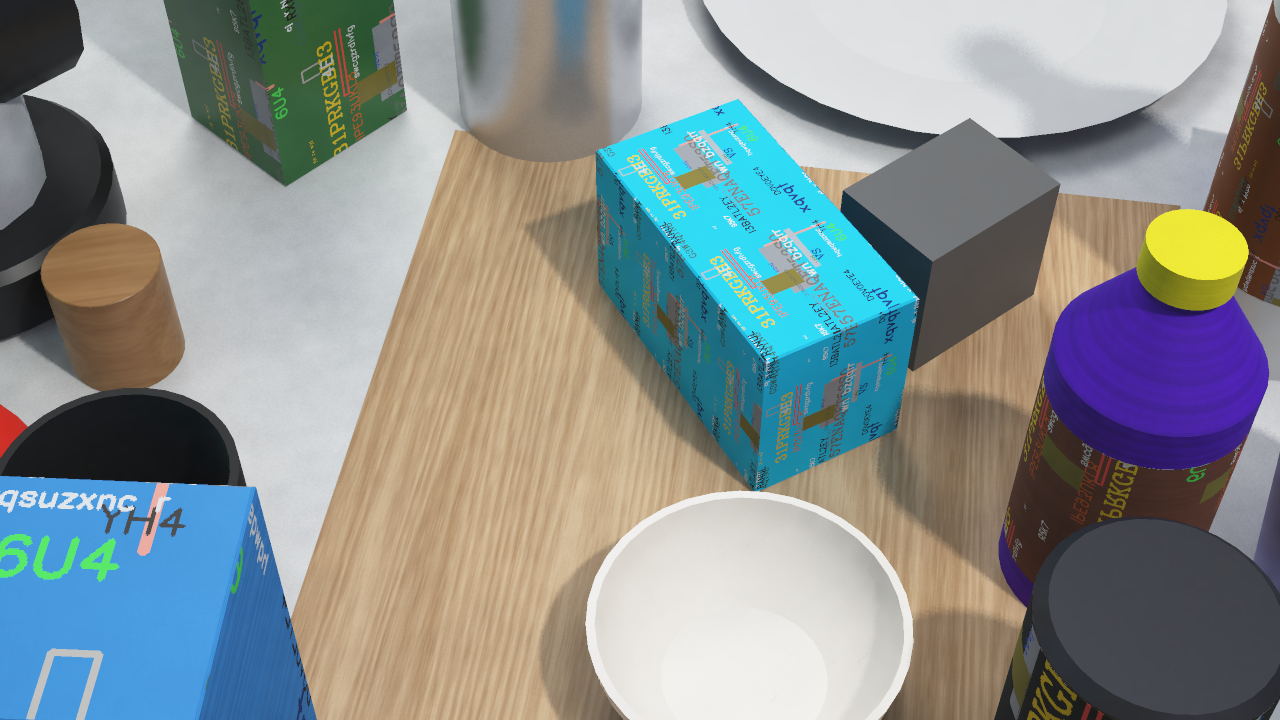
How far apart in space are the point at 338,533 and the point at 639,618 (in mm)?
122

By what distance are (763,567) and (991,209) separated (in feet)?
0.55

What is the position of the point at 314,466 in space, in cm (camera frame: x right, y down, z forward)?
(-12.4, 4.1, 67.7)

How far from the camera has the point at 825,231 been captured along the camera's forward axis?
0.66m

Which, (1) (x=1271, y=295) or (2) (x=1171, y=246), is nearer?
(2) (x=1171, y=246)

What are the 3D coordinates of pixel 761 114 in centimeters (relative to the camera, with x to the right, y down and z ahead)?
(5.6, -11.3, 81.4)

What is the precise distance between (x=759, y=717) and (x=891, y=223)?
197mm

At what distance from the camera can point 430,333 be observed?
28.43 inches

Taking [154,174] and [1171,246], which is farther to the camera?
[154,174]

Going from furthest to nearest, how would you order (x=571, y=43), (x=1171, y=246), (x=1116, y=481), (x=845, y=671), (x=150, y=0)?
(x=150, y=0)
(x=571, y=43)
(x=845, y=671)
(x=1116, y=481)
(x=1171, y=246)

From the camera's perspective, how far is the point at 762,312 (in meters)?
0.63

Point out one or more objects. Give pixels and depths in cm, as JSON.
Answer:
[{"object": "bowl", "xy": [748, 615], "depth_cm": 62.7}, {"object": "block", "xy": [957, 230], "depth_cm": 67.3}]

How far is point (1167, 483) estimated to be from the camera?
1.833 ft

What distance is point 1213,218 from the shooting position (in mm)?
534

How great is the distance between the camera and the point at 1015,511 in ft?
2.04

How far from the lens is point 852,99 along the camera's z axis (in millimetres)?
797

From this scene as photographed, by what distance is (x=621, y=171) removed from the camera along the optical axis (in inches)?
26.63

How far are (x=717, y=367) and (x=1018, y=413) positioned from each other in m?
0.13
